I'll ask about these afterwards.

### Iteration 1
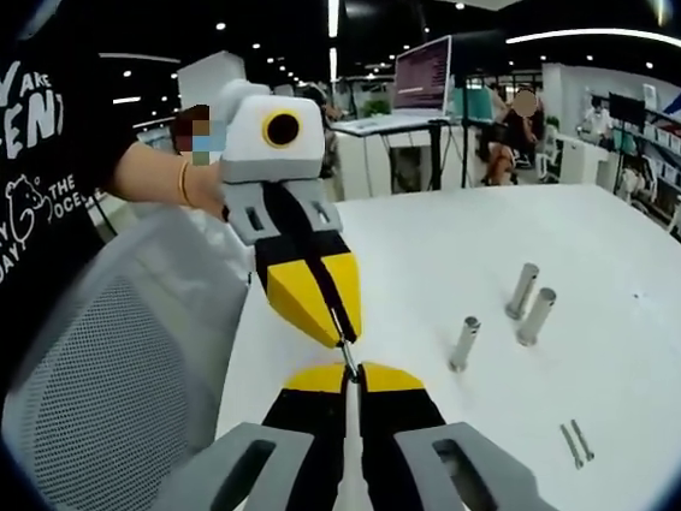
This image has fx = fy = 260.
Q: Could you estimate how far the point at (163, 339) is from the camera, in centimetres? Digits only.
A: 22
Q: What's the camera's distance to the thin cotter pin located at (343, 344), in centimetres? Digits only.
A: 11

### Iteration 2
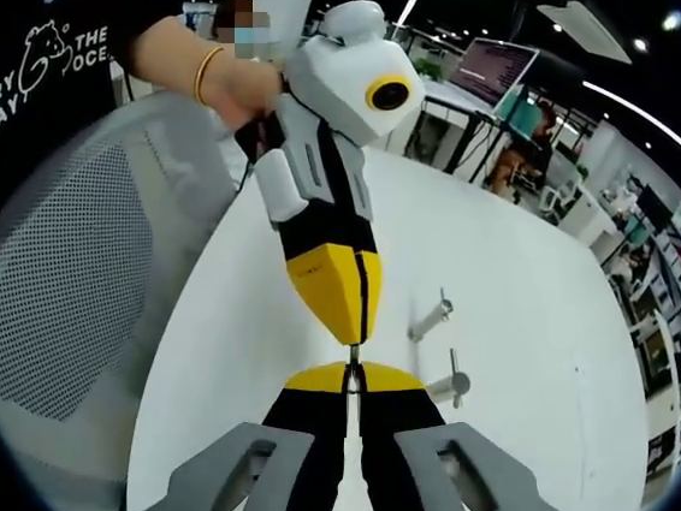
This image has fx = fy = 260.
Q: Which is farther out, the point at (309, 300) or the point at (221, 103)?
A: point at (221, 103)
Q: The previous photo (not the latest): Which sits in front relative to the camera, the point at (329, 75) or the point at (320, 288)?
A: point at (320, 288)
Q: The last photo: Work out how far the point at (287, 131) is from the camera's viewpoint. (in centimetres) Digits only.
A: 11
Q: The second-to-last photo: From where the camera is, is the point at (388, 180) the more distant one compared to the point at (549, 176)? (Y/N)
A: N
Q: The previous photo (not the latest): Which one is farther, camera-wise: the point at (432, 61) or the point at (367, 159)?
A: point at (367, 159)
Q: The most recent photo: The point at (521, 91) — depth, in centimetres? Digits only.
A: 111
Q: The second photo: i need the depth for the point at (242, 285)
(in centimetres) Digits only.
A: 24
